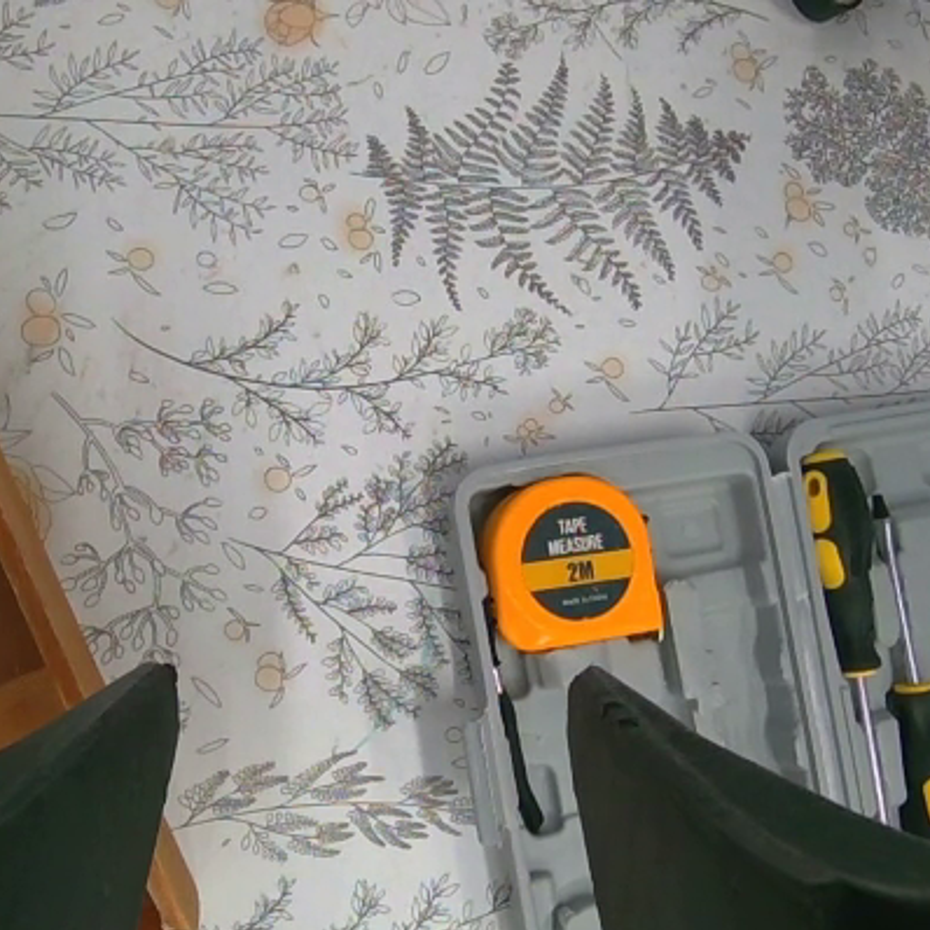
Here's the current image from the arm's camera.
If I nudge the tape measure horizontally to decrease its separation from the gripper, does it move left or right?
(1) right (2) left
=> 2
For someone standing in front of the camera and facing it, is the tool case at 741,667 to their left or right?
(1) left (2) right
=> 1
